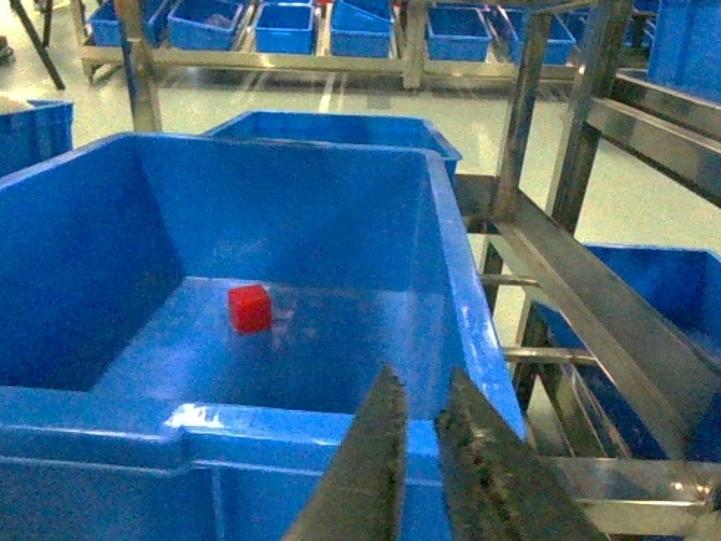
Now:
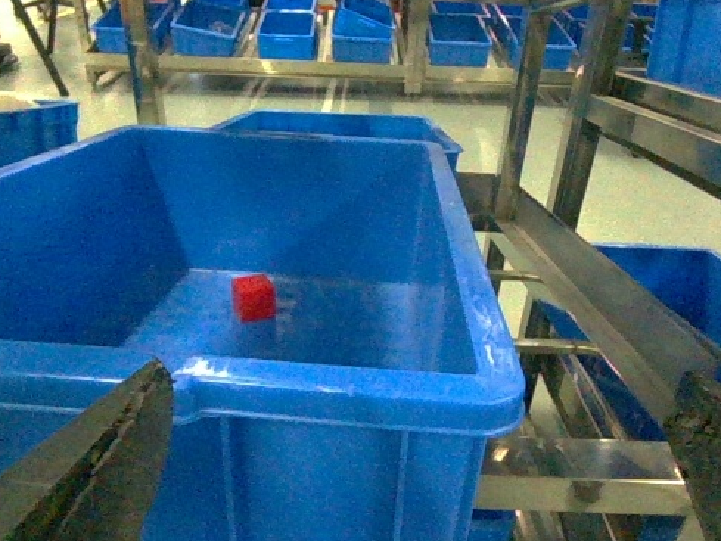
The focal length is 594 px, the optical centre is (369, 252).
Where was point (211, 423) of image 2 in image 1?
[202, 476]
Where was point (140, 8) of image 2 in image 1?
[135, 5]
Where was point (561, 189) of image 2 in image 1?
[560, 190]
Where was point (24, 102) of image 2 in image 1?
[18, 103]
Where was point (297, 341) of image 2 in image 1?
[293, 354]
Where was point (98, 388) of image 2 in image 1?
[84, 440]
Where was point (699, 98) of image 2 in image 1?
[701, 104]
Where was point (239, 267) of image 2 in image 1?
[236, 275]
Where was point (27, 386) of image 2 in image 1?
[11, 439]
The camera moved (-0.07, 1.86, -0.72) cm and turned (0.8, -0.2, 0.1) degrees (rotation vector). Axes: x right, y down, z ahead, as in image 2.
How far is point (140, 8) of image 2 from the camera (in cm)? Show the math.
Match in image 1: (135, 5)
Lens distortion: small
Corrected for the turn = (135, 5) rotated by (-0.8, 0.2, -0.1) degrees = (138, 15)
Parallax in y = 15 - 8 = 7 px, too small to triangulate
Estimated depth ≈ 95.4 cm
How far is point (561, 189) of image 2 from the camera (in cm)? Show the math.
Match in image 1: (560, 190)
Lens distortion: small
Corrected for the turn = (560, 190) rotated by (-0.8, 0.2, -0.1) degrees = (562, 198)
Parallax in y = 198 - 189 = 9 px, too small to triangulate
Estimated depth ≈ 104.9 cm
